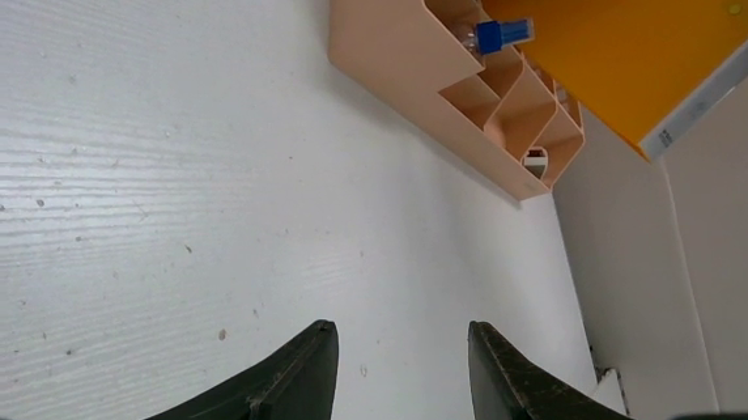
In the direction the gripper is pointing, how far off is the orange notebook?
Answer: Close to 29 cm.
